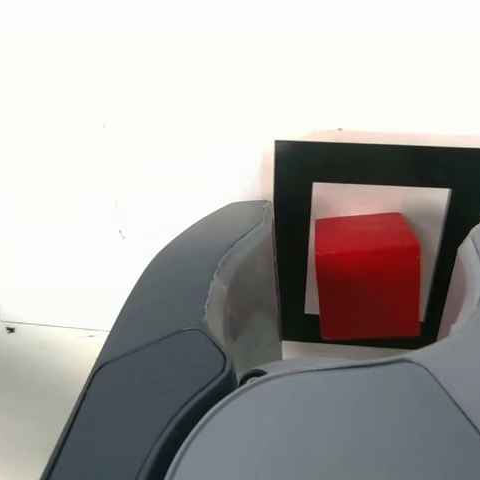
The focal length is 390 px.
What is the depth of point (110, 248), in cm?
20.1
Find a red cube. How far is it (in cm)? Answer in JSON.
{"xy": [367, 254], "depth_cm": 14.9}
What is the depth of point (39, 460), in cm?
27.0
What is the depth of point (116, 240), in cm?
19.9
